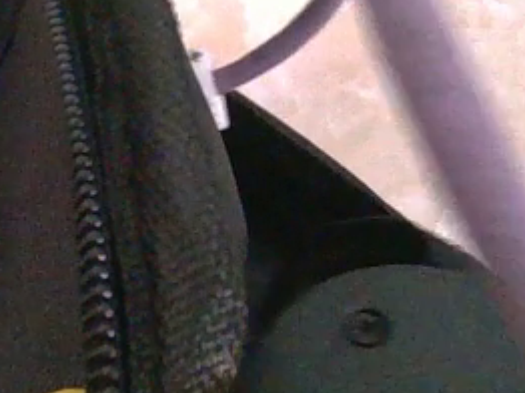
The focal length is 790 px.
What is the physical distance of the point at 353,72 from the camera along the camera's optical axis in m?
0.459

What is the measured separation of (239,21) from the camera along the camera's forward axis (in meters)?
0.450

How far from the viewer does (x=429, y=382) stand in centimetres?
12.4

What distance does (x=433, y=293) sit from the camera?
0.130 m

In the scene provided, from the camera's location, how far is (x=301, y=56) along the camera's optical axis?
45.3 cm

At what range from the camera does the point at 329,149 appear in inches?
17.37

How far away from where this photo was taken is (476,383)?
0.404 feet

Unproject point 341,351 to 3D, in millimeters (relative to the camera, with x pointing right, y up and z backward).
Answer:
(12, -24, -127)

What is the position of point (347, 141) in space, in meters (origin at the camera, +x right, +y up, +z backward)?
(0.045, 0.030, -0.445)

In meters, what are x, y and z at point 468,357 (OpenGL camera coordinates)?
(0.029, -0.023, -0.125)

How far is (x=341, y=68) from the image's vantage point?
457mm

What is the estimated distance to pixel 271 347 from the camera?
0.417ft
